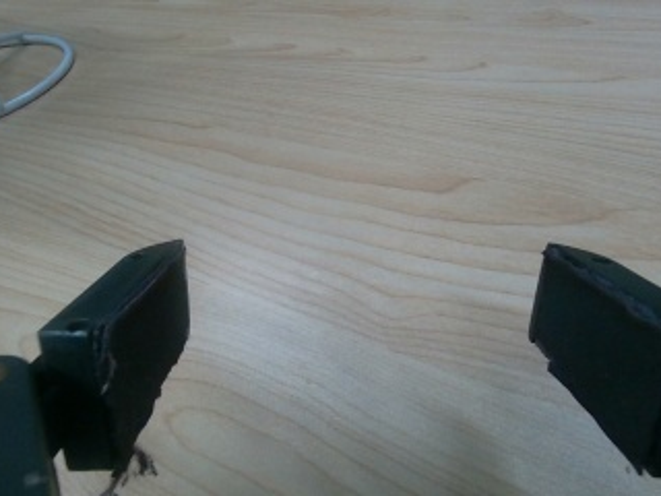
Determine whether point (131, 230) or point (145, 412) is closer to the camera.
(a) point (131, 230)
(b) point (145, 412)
(b) point (145, 412)
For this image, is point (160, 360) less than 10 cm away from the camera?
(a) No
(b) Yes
(b) Yes
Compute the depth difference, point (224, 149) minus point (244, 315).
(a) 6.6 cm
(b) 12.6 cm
(a) 6.6 cm
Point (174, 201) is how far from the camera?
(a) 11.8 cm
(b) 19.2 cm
(b) 19.2 cm
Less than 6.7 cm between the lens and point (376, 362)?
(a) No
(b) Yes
(a) No
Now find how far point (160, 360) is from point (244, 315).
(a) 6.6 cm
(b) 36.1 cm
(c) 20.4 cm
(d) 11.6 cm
(a) 6.6 cm
